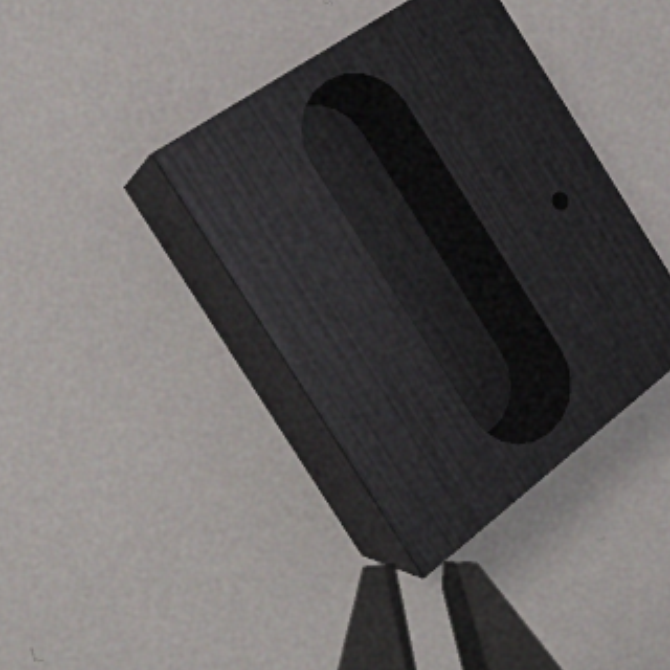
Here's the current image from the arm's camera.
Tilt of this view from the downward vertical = 22 degrees
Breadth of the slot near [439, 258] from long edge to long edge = 3 centimetres
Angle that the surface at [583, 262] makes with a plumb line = 90 degrees
